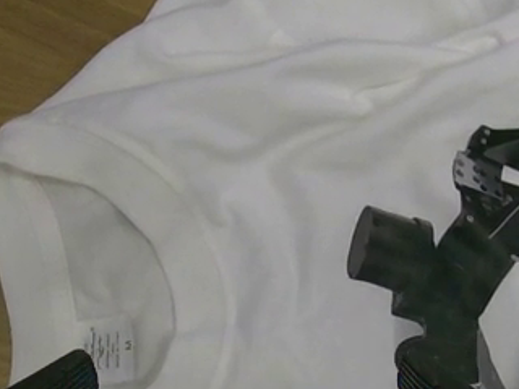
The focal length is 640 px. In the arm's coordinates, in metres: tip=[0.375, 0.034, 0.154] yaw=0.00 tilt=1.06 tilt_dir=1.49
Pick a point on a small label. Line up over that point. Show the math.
Small label: at (114, 344)
Where the gripper would land: (211, 384)
Offset right in the picture ≈ -0.042 m
Offset up in the picture ≈ 0.017 m
Picture right, in the arm's axes = (cos(yaw), sin(yaw)) = (cos(0.00), sin(0.00)) = (1.000, 0.000)
Picture up, in the arm's axes = (-sin(yaw), cos(yaw)) = (0.000, 1.000)
Move = offset right × picture right + offset up × picture up = -0.042 × (1.000, 0.000) + 0.017 × (0.000, 1.000) = (-0.042, 0.017) m
Target = tip + move = (0.375, 0.034) + (-0.042, 0.017) = (0.333, 0.051) m
Distance to move = √((-0.042)² + 0.017²) = 0.045 m
Lined up before the move (within 0.02 m)? 0.045 ≥ 0.02, so no
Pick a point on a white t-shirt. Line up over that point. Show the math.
White t-shirt: at (283, 85)
Where the gripper would land: (211, 384)
Offset right in the picture ≈ 0.032 m
Offset up in the picture ≈ 0.143 m
Picture right, in the arm's axes = (cos(yaw), sin(yaw)) = (cos(0.00), sin(0.00)) = (1.000, 0.000)
Picture up, in the arm's axes = (-sin(yaw), cos(yaw)) = (0.000, 1.000)
Move = offset right × picture right + offset up × picture up = 0.032 × (1.000, 0.000) + 0.143 × (0.000, 1.000) = (0.032, 0.143) m
Target = tip + move = (0.375, 0.034) + (0.032, 0.143) = (0.407, 0.177) m
Distance to move = √(0.032² + 0.143²) = 0.147 m
Lined up before the move (within 0.02 m)? 0.147 ≥ 0.02, so no
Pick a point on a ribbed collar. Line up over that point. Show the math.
Ribbed collar: at (185, 239)
Where the gripper would land: (211, 384)
Offset right in the picture ≈ -0.012 m
Offset up in the picture ≈ 0.065 m
Picture right, in the arm's axes = (cos(yaw), sin(yaw)) = (cos(0.00), sin(0.00)) = (1.000, 0.000)
Picture up, in the arm's axes = (-sin(yaw), cos(yaw)) = (0.000, 1.000)
Move = offset right × picture right + offset up × picture up = -0.012 × (1.000, 0.000) + 0.065 × (0.000, 1.000) = (-0.012, 0.065) m
Target = tip + move = (0.375, 0.034) + (-0.012, 0.065) = (0.363, 0.099) m
Distance to move = √((-0.012)² + 0.065²) = 0.066 m
Lined up before the move (within 0.02 m)? 0.066 ≥ 0.02, so no
